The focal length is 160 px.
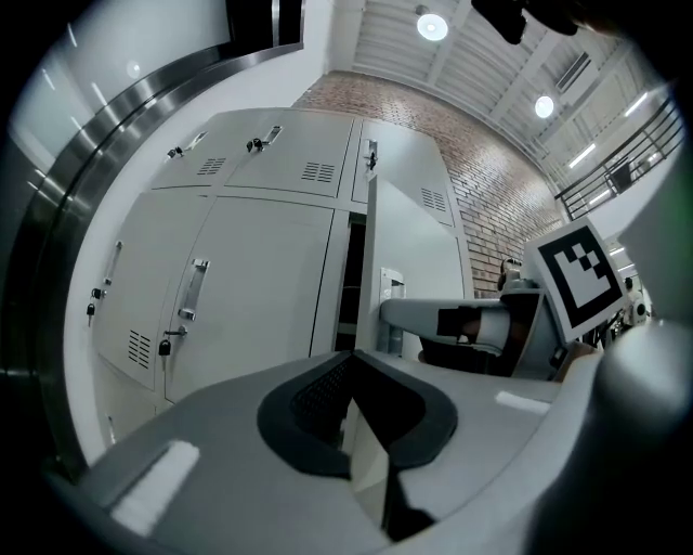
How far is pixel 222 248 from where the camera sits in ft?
0.823

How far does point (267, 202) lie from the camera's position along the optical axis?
29.3 centimetres

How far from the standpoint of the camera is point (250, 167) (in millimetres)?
313

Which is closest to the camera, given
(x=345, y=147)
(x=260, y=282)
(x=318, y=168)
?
(x=260, y=282)

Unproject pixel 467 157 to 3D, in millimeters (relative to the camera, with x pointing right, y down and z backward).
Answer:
(1302, -1285, -1309)

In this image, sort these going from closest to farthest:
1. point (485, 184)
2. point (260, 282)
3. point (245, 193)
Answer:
point (260, 282), point (245, 193), point (485, 184)

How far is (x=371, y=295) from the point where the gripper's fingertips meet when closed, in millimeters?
51

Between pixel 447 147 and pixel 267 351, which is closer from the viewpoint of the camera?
pixel 267 351

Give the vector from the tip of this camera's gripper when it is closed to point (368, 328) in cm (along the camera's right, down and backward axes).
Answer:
(1.0, -0.8, -2.4)

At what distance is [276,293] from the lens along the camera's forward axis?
0.812 feet

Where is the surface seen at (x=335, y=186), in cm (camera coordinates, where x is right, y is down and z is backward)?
(-2.7, -19.3, -32.9)

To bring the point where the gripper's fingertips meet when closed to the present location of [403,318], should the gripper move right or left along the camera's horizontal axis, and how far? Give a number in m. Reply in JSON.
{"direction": "right", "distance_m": 0.036}

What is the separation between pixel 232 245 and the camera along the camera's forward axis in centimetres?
25.6

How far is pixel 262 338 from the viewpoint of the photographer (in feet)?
0.734

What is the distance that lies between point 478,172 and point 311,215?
1951 millimetres

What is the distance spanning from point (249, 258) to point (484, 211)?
5.236 feet

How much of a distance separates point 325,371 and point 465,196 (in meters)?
1.513

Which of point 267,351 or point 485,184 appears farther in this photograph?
point 485,184

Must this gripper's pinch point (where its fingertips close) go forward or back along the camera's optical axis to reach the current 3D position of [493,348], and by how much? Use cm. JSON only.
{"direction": "back", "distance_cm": 2.6}

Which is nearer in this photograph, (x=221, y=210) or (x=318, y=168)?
(x=221, y=210)

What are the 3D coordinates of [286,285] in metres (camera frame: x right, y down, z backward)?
(-0.098, 0.016, -0.254)

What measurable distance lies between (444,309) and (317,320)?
0.189 metres

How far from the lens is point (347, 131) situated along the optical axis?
1.336 feet

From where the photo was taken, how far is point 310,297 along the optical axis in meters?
0.255

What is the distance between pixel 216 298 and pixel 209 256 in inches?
3.19

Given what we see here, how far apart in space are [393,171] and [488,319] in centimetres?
41.8

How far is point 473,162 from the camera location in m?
1.313
